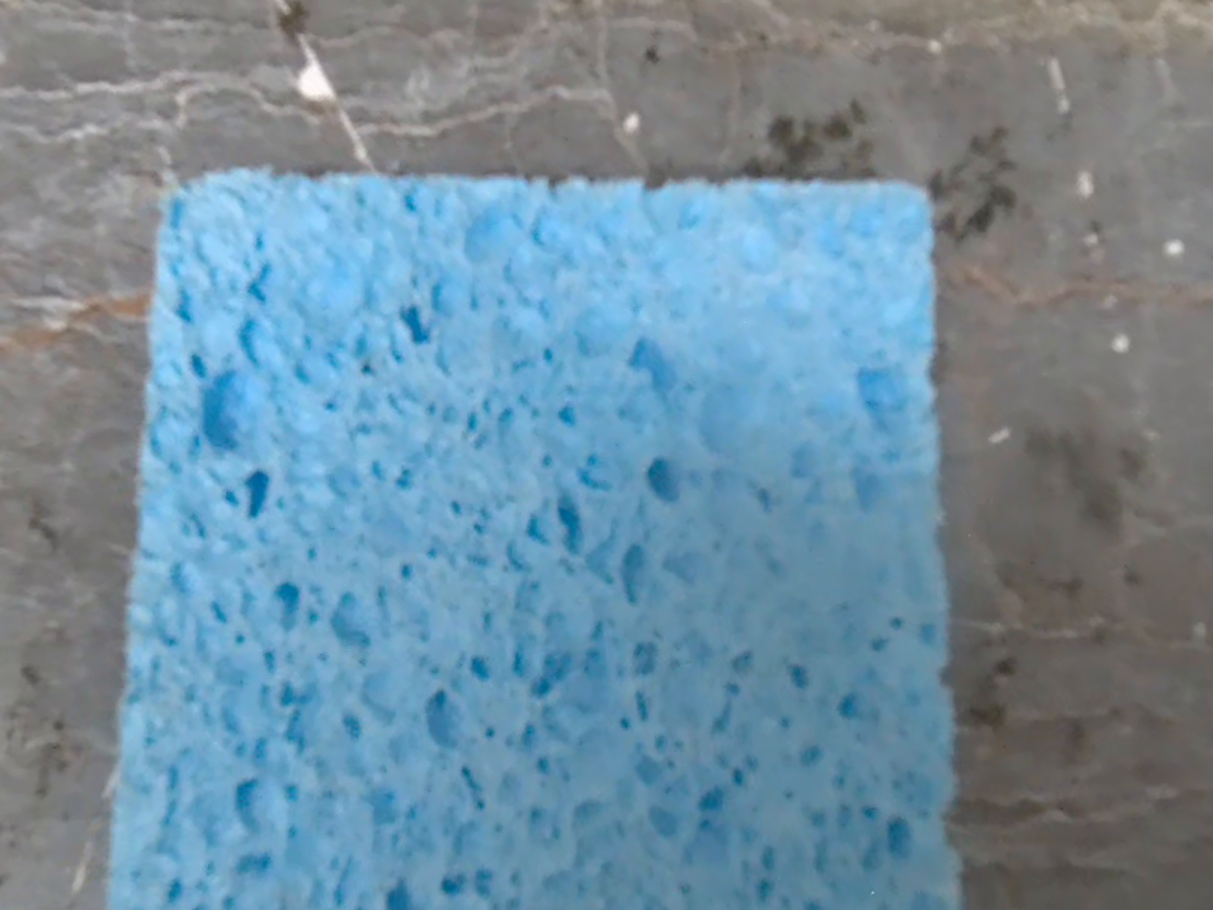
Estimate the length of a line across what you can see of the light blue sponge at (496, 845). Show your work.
Physical size ≈ 7.2 cm
Opposite edges: (113, 842), (948, 849)
Size in pixels = sqrt((948 - 113)^2 + (849 - 842)^2) = 835 px
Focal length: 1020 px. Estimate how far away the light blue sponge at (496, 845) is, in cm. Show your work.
Depth = focal length * physical size / size in pixels = 1020 * 7.2 / 835 = 8.8 cm
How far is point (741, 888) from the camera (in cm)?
8.7
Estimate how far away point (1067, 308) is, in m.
0.112
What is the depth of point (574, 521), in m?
0.094
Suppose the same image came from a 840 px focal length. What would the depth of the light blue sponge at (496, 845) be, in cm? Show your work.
Depth = focal length * physical size / size in pixels = 840 * 7.2 / 835 = 7.2 cm
